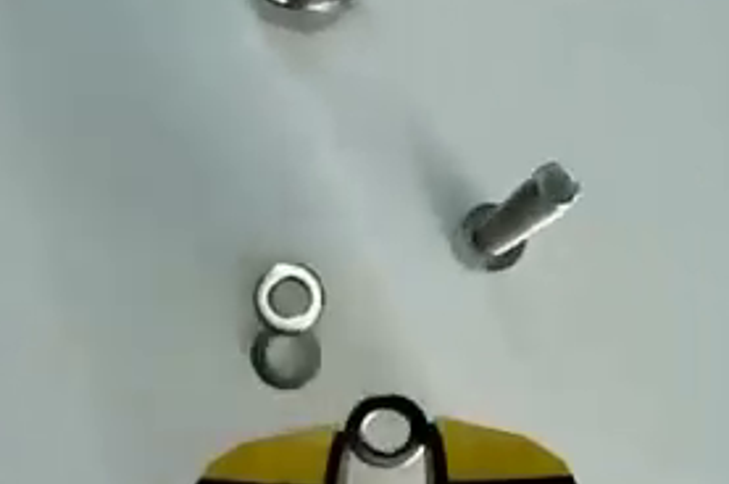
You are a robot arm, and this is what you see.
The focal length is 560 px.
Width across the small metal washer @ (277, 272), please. 1.8 centimeters
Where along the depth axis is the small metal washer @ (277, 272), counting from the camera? 15.1 centimeters
